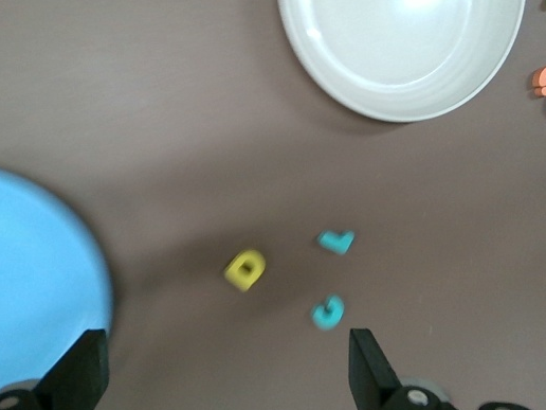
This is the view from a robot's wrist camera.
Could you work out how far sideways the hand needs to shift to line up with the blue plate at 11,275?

16 cm to the left.

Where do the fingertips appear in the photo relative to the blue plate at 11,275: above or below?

Below.

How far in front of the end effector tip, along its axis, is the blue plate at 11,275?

12 cm.

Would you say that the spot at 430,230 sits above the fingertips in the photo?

Yes.

